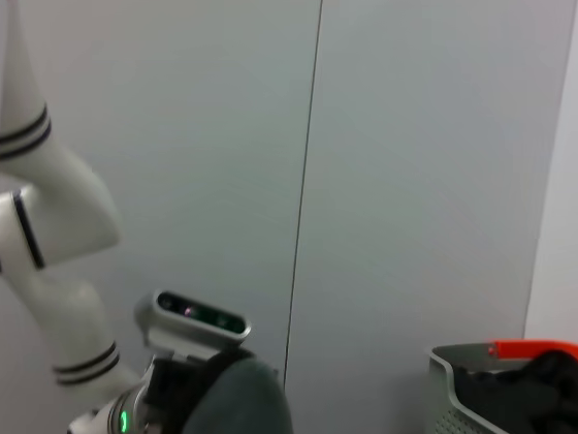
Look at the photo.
I want to know how far the storage box at <517, 413> is from the camera.
[A] 646 millimeters [B] 456 millimeters [C] 321 millimeters

A

Where along the depth axis is pixel <330, 90>, counting from the camera?
[A] 246 millimeters [B] 454 millimeters [C] 134 millimeters [D] 837 millimeters

D

Quick sanity check: pixel <165, 147> more than 1000 millimeters out from the camera?
[A] No [B] Yes

A

Does pixel <374, 118> lie beyond 2100 millimeters of the camera?
[A] Yes [B] No

B

If you measured straight from pixel <286, 138> to the storage box at <517, 413> with a ruler, what would you get?
[A] 784 millimeters [B] 429 millimeters [C] 235 millimeters

B

Camera-wise, pixel <437, 60> or pixel <8, 352>, which is closer?
[A] pixel <437, 60> [B] pixel <8, 352>

B

How far away from the viewer does pixel <129, 187> sit?
[A] 772 millimeters [B] 419 millimeters

A

Camera distance of pixel <286, 138>?
[A] 827 millimeters [B] 476 millimeters

A

